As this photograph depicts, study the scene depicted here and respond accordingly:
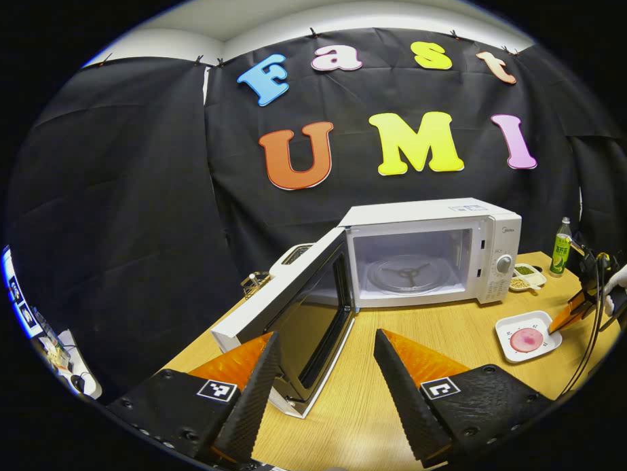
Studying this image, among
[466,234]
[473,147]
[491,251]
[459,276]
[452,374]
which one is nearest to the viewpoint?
[452,374]

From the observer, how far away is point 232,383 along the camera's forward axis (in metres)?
0.075

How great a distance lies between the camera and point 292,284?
234mm

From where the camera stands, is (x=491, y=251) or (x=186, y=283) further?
(x=186, y=283)

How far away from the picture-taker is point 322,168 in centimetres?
79.0

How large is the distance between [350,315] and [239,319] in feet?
1.112

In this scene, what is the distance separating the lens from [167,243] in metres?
0.681

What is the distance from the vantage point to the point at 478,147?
0.611m

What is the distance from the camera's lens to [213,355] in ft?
1.267

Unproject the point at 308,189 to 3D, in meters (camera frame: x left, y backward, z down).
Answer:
(0.021, -0.815, -0.201)

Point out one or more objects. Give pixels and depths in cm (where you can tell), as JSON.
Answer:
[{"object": "plate", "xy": [527, 327]}, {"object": "white microwave", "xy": [429, 252], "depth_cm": 58.6}]

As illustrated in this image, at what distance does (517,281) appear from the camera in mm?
398

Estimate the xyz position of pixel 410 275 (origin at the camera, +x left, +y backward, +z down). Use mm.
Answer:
(-254, -517, 119)

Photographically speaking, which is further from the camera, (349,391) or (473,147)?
(473,147)

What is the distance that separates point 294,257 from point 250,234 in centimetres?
44.0

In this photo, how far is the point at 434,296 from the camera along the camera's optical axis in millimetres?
425

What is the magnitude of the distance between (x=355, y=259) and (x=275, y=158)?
58.6 cm

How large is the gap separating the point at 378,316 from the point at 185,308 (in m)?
0.733
